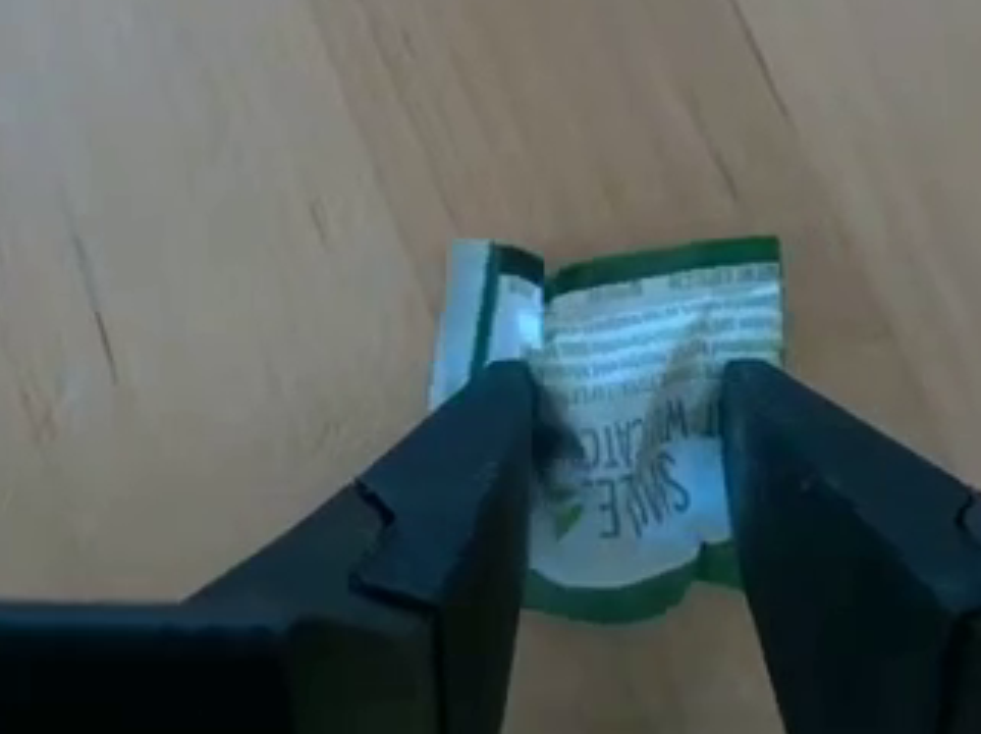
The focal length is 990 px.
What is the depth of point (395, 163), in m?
0.10
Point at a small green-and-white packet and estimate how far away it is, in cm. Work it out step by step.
Pixel: (646, 386)
Opposite edges: (605, 258), (605, 622)
Size in pixels = 622 - 258 = 364 px
Physical size ≈ 3.5 cm
Distance from the camera = focal length * physical size / size in pixels = 990 * 3.5 / 364 = 9.5 cm
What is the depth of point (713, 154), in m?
0.10
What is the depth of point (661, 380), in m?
0.09
